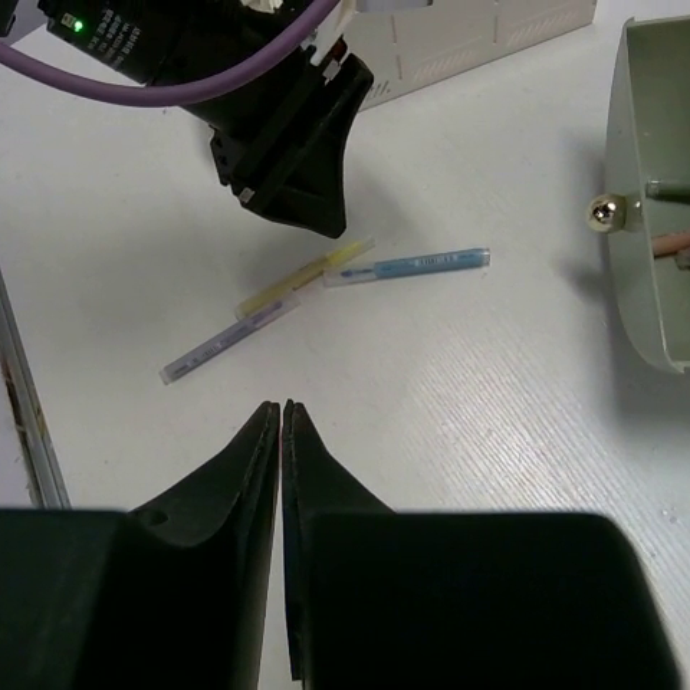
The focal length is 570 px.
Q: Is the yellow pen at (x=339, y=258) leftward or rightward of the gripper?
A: right
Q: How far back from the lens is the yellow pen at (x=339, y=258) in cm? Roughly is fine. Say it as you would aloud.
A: forty-three centimetres
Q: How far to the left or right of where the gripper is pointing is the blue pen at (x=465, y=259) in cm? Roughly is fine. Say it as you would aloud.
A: twelve centimetres right
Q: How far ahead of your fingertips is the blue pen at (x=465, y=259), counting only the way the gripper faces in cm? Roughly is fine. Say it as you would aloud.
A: twenty-two centimetres
